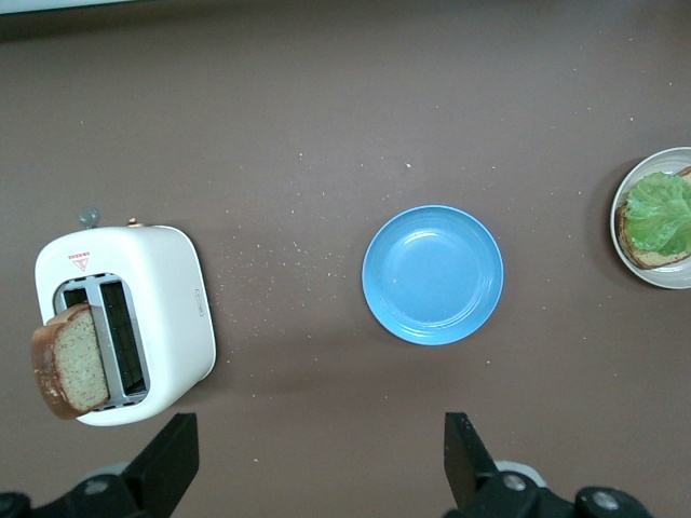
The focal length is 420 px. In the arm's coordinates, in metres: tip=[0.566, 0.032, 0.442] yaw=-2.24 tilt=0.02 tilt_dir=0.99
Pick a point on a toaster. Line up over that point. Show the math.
Toaster: at (135, 272)
Spot straight below the gripper: (349, 278)
Gap right in the image ≈ -0.228 m
Gap up in the image ≈ 0.031 m
Image right, in the arm's axes = (cos(yaw), sin(yaw)) = (cos(-2.24), sin(-2.24)) = (-0.620, -0.784)
Image up, in the arm's axes = (-sin(yaw), cos(yaw)) = (0.784, -0.620)
Move = gap right * image right + gap up * image up = -0.228 * (-0.620, -0.784) + 0.031 * (0.784, -0.620) = (0.166, 0.160) m
Target = tip + move = (0.566, 0.032) + (0.166, 0.160) = (0.732, 0.192) m
Length of the move = sqrt(0.166^2 + 0.160^2) = 0.231 m
Lined up before moving (within 0.02 m)? 0.231 >= 0.02, so no
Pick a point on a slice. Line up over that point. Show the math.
Slice: at (66, 353)
Spot straight below the gripper: (349, 278)
Gap right in the image ≈ -0.276 m
Gap up in the image ≈ -0.043 m
Image right, in the arm's axes = (cos(yaw), sin(yaw)) = (cos(-2.24), sin(-2.24)) = (-0.620, -0.784)
Image up, in the arm's axes = (-sin(yaw), cos(yaw)) = (0.784, -0.620)
Move = gap right * image right + gap up * image up = -0.276 * (-0.620, -0.784) + (-0.043) * (0.784, -0.620) = (0.137, 0.243) m
Target = tip + move = (0.566, 0.032) + (0.137, 0.243) = (0.703, 0.275) m
Length of the move = sqrt(0.137^2 + 0.243^2) = 0.279 m
Lined up before moving (within 0.02 m)? 0.279 >= 0.02, so no
